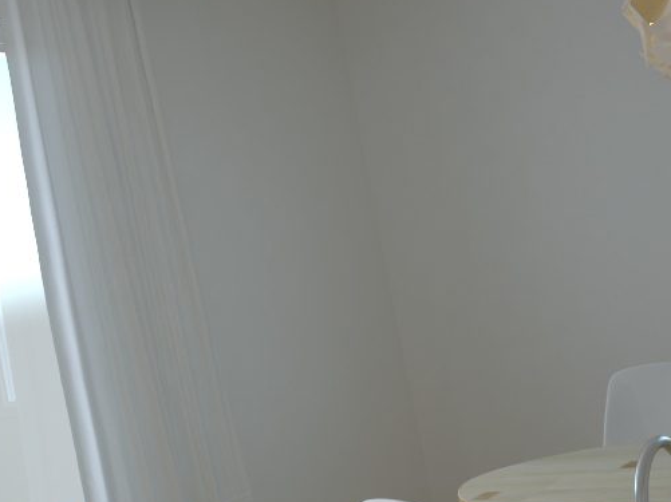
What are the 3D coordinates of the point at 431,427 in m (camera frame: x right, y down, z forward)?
(0.44, 0.82, 5.57)

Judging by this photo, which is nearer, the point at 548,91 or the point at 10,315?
the point at 10,315

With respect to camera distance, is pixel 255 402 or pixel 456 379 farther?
pixel 456 379

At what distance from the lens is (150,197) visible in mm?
4298

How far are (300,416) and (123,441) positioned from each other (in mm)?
1131

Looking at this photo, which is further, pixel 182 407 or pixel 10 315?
pixel 182 407

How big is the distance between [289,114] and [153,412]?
1691 mm

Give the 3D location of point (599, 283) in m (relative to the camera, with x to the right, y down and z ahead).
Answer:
(1.09, 0.13, 5.05)

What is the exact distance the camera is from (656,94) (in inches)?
191

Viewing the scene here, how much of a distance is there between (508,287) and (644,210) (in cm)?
69

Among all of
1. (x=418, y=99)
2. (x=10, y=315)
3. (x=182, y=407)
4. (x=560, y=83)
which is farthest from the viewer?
(x=418, y=99)

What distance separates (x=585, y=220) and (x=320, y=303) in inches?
45.8

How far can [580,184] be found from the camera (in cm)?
506

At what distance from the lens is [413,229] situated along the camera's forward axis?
5535mm

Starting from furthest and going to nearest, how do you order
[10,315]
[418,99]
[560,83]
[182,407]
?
[418,99], [560,83], [182,407], [10,315]

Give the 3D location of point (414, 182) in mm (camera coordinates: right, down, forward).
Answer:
(358, -314, 5506)

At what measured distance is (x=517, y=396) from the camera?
5313 millimetres

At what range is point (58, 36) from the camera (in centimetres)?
407

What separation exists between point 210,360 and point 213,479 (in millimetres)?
447

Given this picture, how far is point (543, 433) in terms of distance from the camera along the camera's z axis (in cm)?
526

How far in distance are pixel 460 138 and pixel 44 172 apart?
6.93ft

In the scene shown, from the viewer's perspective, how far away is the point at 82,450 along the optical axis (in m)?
3.87

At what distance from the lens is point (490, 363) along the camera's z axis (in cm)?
537
